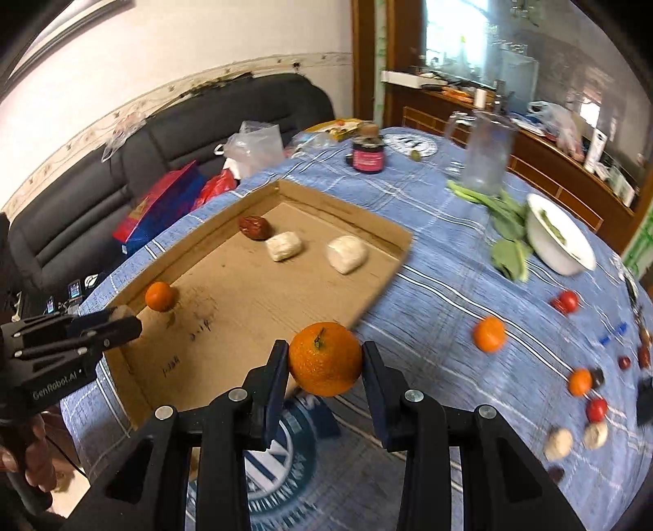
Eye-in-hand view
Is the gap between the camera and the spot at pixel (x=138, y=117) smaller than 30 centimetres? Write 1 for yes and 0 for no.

0

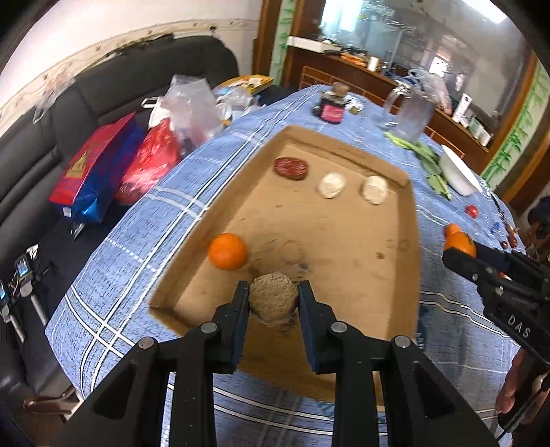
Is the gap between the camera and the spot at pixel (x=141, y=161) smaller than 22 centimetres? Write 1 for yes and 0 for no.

0

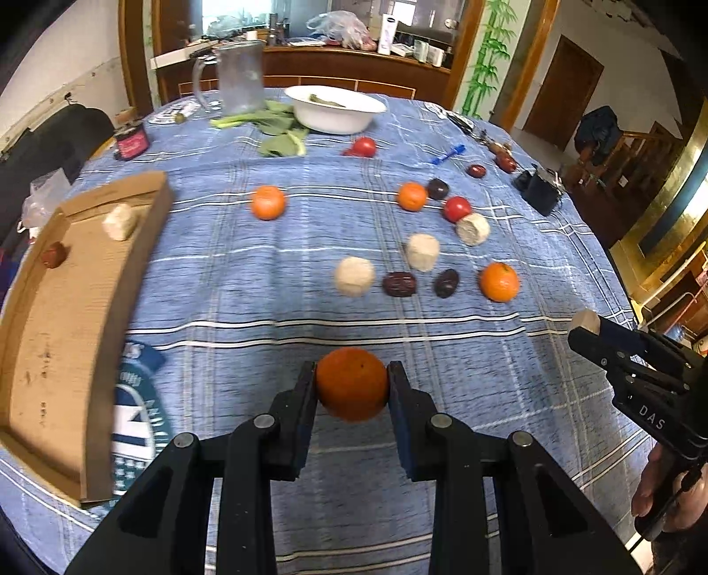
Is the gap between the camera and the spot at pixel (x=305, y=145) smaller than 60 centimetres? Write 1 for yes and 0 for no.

1

